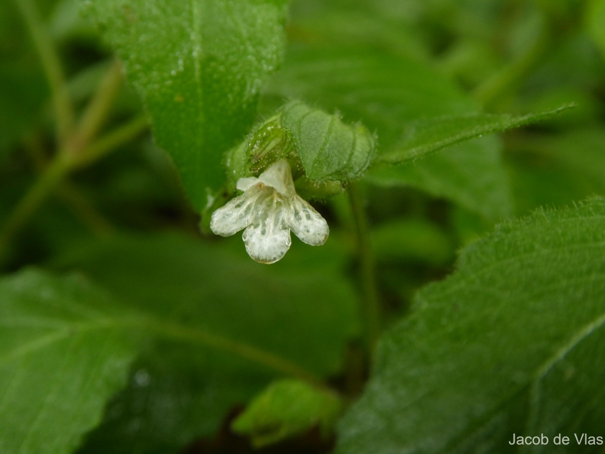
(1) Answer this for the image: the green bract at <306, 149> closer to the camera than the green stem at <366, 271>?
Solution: yes
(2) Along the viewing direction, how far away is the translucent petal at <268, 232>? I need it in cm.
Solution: 7.6 centimeters
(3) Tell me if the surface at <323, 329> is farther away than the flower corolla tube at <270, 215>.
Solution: yes
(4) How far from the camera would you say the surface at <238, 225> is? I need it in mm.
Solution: 76 millimeters
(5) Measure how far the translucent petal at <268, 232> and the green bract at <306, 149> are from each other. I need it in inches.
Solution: 0.3 inches
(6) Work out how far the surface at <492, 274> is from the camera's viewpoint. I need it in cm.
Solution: 7.8 centimeters
